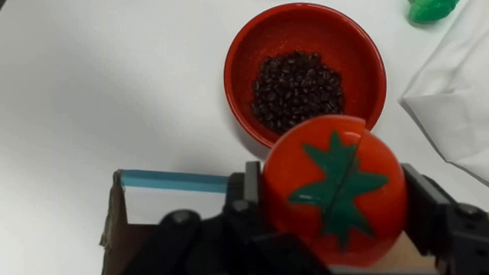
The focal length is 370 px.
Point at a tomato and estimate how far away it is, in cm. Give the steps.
Position in the image: (334, 180)
Opposite edges: (284, 134), (388, 251)
Apparent size = √((388 - 284)² + (251 - 134)²) = 157 px
Actual size ≈ 6.1 cm
Distance from the camera = focal length × actual size / apparent size = 370 × 6.1 / 157 = 14.4 cm
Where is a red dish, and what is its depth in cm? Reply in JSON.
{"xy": [304, 27], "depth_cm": 40.6}
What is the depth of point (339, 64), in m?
0.421
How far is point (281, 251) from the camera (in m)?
0.095
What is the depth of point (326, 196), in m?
0.139
